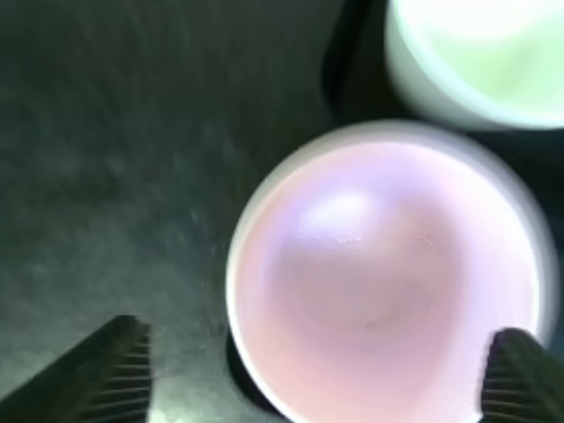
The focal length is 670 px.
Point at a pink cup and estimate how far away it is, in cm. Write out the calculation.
Location: (392, 260)
Endpoints: (278, 410), (492, 158)
Size in the image = √((492 - 278)² + (410 - 158)²) = 331 px
Physical size ≈ 7.8 cm
Distance from the camera = focal length · physical size / size in the image = 670 · 7.8 / 331 = 15.8 cm
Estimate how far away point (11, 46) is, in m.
0.257
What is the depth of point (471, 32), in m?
0.187
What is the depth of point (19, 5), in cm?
25.9
